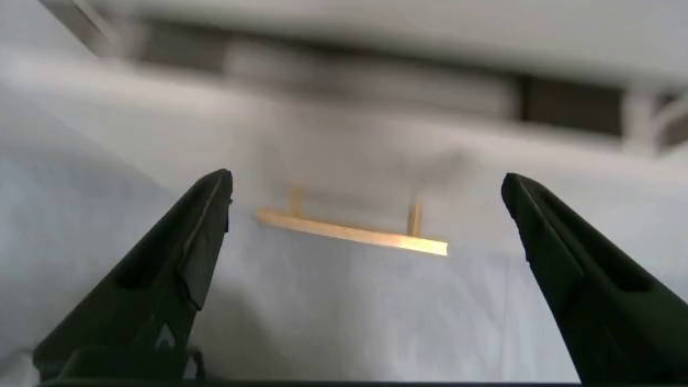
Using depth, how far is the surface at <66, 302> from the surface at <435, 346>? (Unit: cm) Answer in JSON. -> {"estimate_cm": 72.2}
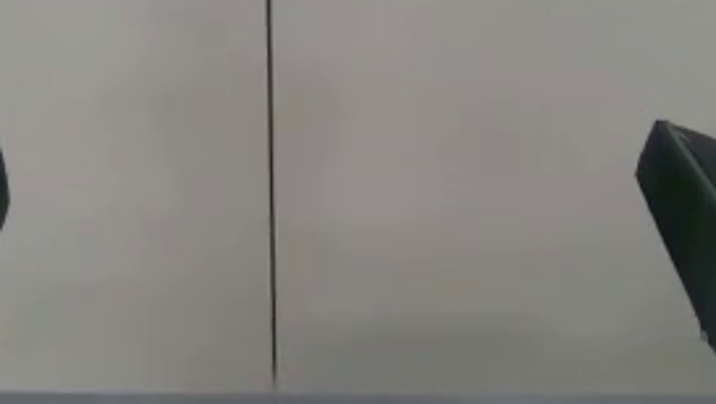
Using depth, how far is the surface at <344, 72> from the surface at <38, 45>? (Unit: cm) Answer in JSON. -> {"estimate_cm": 18.7}
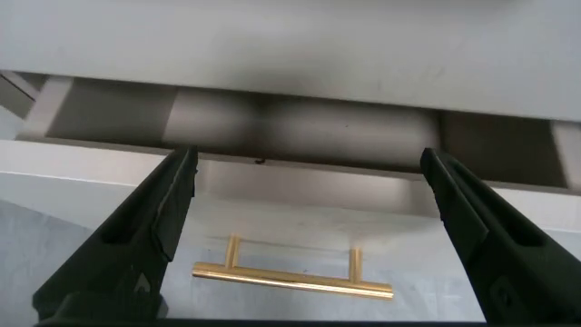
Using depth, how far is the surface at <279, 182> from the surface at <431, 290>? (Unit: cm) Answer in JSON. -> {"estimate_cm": 59.3}
